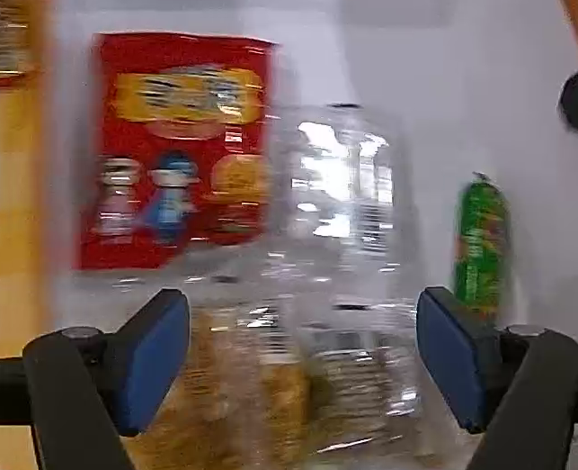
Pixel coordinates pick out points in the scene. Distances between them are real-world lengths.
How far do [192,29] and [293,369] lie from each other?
189 millimetres

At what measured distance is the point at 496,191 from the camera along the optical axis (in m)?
0.330

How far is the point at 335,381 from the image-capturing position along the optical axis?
0.268m

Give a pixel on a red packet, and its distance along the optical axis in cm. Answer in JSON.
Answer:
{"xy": [173, 155], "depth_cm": 29.4}

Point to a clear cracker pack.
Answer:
(318, 306)

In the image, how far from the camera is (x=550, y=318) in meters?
0.297

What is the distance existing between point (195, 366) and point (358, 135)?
0.146 meters

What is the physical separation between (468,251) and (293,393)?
11.2 centimetres

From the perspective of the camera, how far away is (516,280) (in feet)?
1.058

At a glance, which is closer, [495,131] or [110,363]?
[110,363]

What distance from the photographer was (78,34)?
0.303 m

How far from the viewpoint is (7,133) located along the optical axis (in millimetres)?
310

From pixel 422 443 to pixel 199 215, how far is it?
0.442 feet

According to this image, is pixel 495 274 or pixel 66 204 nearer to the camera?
pixel 66 204

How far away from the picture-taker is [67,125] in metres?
0.259

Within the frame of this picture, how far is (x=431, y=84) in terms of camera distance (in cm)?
36.3

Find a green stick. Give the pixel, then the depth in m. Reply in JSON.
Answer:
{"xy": [481, 245], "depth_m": 0.313}

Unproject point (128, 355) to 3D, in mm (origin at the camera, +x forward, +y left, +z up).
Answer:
(104, 26, -20)

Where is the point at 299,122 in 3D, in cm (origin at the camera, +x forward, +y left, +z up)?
(33.0, -0.5, 5.6)
